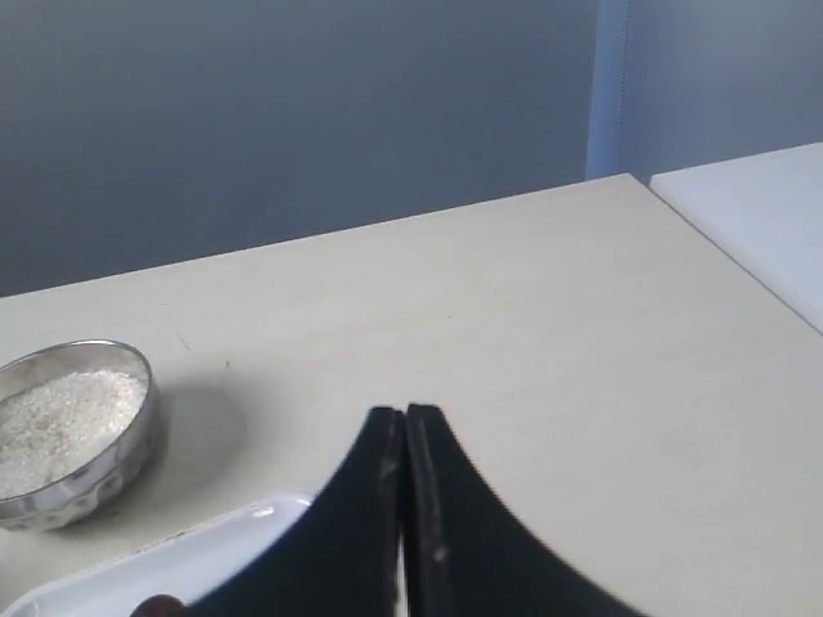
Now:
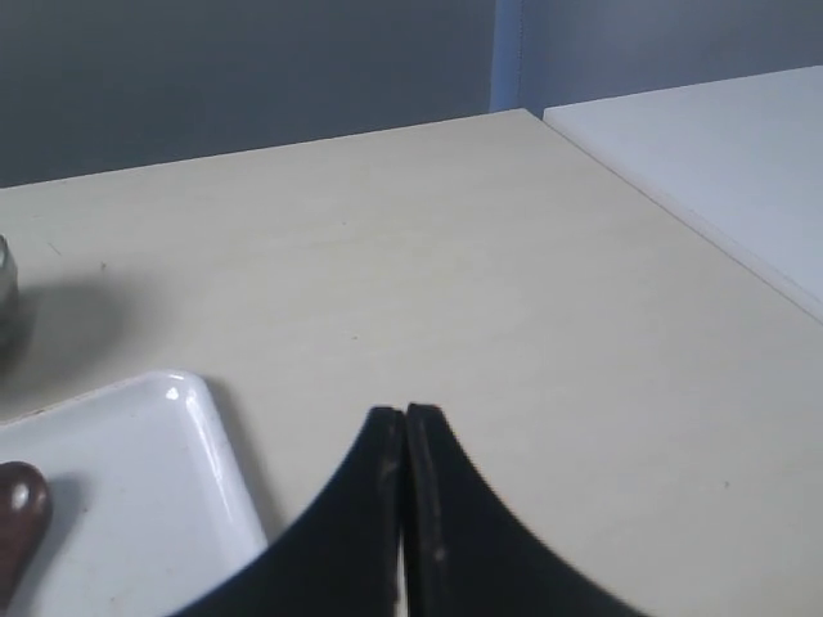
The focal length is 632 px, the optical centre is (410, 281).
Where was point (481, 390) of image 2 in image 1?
[596, 529]
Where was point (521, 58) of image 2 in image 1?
[620, 101]
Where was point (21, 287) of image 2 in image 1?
[155, 387]
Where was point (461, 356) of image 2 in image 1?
[572, 486]
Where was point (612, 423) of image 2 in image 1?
[737, 580]
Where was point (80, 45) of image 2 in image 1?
[196, 123]
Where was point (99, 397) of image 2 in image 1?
[231, 522]
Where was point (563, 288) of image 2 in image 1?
[678, 404]
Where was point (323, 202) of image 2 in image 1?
[426, 290]
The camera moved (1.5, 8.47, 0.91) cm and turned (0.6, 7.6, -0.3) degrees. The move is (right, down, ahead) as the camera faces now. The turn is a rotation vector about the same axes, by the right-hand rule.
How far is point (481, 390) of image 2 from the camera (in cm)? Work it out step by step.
Same point in image 1: (596, 529)
Lens distortion: small
Without the rotation = (596, 529) rotated by (-0.6, -7.6, 0.3) degrees = (507, 530)
Shift in y = 530 − 390 = 140 px
Pixels from centre = 530 − 281 = 249 px
Depth = (focal length × move down − pixels from centre × move ahead) ÷ shift = (632 × 8.47 − 249 × 0.91) ÷ 140 = (5353.04 − 226.59) ÷ 140 = 5126.45 ÷ 140 = 36.6 cm
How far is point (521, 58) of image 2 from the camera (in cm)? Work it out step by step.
Same point in image 1: (620, 101)
Lens distortion: small
Without the rotation = (620, 101) rotated by (-0.6, -7.6, 0.3) degrees = (531, 115)
Shift in y = 115 − 58 = 57 px
Pixels from centre = 115 − 281 = -166 px
Depth = (focal length × move down − pixels from centre × move ahead) ÷ shift = (632 × 8.47 − (-166) × 0.91) ÷ 57 = (5353.04 − (-151.06)) ÷ 57 = 5504.1 ÷ 57 = 96.6 cm
